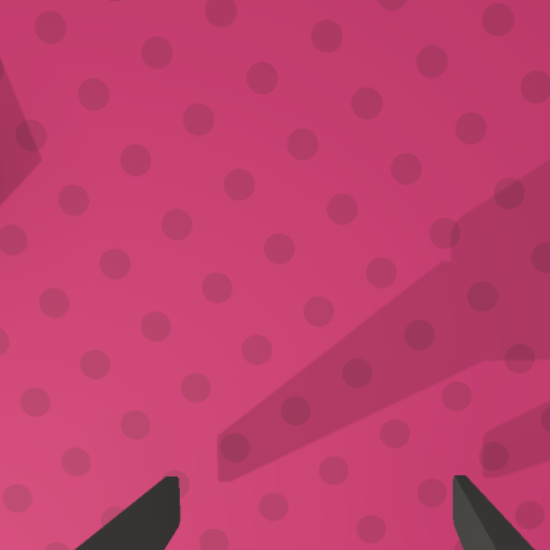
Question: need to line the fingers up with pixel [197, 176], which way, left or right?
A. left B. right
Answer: A

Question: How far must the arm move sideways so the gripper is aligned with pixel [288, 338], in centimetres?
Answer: Left 1.0 cm.

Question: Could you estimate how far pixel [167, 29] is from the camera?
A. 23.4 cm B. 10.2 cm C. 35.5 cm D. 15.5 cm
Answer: D

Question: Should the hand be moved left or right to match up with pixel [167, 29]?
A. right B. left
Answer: B

